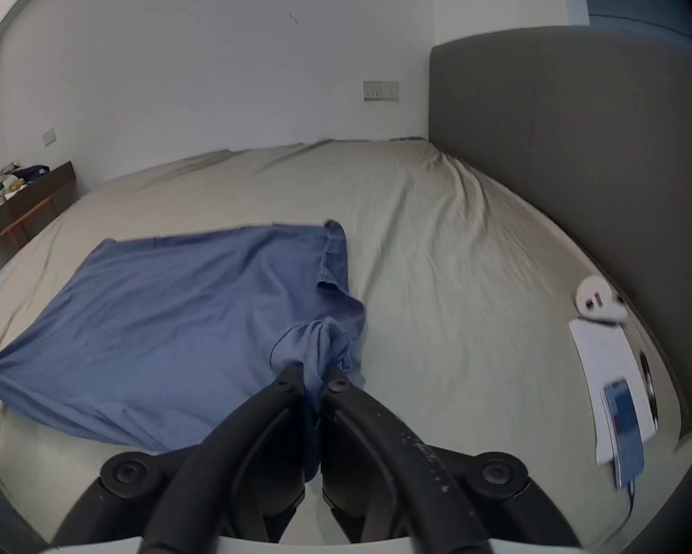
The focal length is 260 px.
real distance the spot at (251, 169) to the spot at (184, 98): 680 mm
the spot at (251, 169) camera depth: 827 mm
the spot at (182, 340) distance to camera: 267 mm
